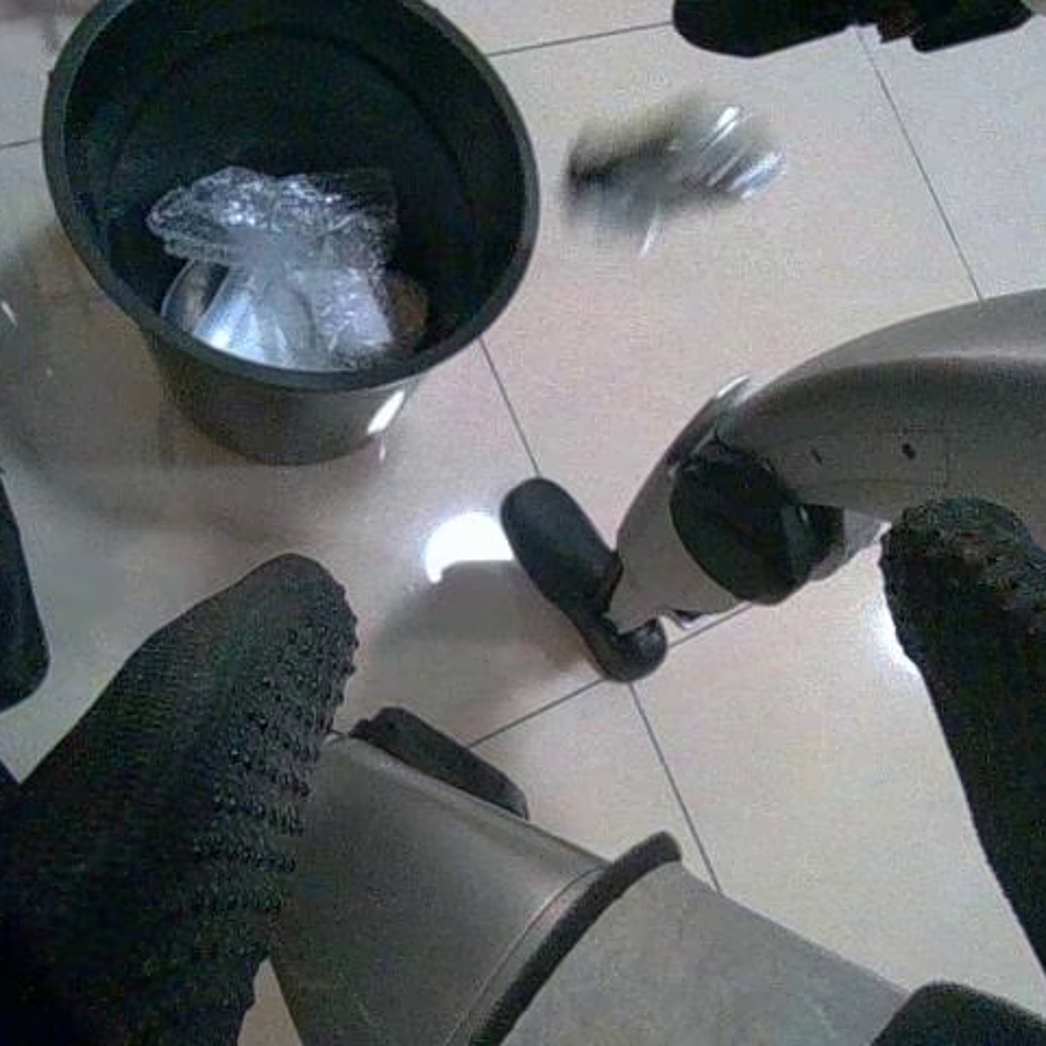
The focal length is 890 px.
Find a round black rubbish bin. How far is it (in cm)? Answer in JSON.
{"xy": [173, 92], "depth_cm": 52.2}
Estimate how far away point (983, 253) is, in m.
0.916
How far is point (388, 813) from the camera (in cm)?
23.8
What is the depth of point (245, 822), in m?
0.072
